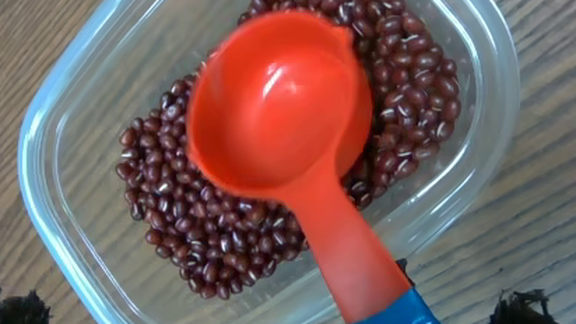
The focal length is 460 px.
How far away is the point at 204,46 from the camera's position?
18.5cm

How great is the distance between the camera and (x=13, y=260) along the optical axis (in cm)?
27.1

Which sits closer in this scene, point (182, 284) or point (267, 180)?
point (267, 180)

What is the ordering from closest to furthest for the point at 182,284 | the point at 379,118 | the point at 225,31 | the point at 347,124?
the point at 347,124 < the point at 379,118 < the point at 225,31 < the point at 182,284

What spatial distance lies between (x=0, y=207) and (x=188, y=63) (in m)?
0.171

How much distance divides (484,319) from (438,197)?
0.097 meters

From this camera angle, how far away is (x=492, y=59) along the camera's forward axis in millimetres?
111

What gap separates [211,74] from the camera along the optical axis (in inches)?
6.56

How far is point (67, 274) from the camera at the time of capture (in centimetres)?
15.8

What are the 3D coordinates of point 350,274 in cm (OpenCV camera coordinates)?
(1.6, 2.9, 12.0)

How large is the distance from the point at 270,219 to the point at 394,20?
3.44 inches

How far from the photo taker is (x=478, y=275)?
18.7cm

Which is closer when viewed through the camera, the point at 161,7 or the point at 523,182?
the point at 161,7

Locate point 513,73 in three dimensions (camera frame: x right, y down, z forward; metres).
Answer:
(0.055, -0.022, 0.112)

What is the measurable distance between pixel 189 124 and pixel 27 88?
0.489 ft

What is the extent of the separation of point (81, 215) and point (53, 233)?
9.5cm

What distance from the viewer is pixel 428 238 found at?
126 millimetres

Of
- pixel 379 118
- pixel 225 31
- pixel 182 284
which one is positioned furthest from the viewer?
pixel 182 284

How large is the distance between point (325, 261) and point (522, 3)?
0.413ft

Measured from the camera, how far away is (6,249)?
0.272m

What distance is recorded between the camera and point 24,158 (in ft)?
0.518

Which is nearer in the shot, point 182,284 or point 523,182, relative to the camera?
point 523,182

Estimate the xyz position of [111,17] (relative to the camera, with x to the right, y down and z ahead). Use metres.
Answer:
(-0.057, -0.047, 0.143)
